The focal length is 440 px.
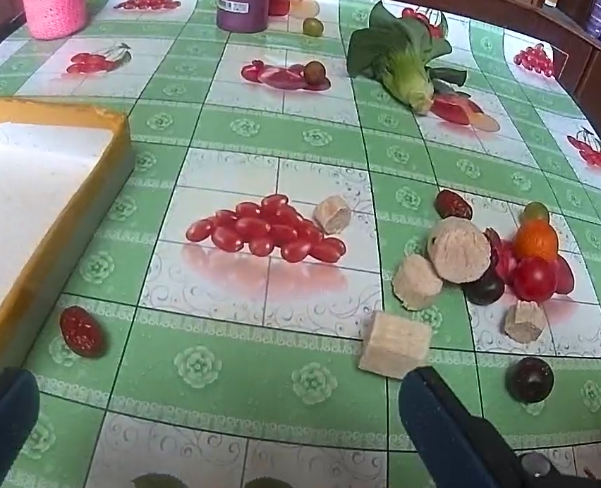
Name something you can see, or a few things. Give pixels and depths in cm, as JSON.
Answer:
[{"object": "table", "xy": [239, 380], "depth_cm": 20.0}]

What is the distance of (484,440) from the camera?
0.080 m

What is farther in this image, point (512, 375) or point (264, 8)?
point (264, 8)

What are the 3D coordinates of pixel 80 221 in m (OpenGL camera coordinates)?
(-0.117, 0.012, -0.210)

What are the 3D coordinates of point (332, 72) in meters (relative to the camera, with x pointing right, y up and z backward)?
(0.038, 0.176, -0.425)

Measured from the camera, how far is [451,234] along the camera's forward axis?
23.6 centimetres

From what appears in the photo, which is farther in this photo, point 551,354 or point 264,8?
point 264,8

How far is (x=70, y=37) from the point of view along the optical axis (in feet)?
1.400

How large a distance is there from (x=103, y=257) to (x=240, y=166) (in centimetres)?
11.8

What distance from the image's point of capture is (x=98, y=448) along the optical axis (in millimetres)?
163

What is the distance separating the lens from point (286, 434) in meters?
0.187

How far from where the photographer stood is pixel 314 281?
0.809ft

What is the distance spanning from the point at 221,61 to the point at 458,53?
1.090 feet

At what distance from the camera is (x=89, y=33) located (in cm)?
43.5

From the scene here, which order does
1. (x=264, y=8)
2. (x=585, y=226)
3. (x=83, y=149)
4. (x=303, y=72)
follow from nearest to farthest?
(x=83, y=149) → (x=585, y=226) → (x=303, y=72) → (x=264, y=8)

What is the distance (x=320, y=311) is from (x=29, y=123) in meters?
0.243

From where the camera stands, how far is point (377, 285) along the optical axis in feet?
0.831

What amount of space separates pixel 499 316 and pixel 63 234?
258 millimetres
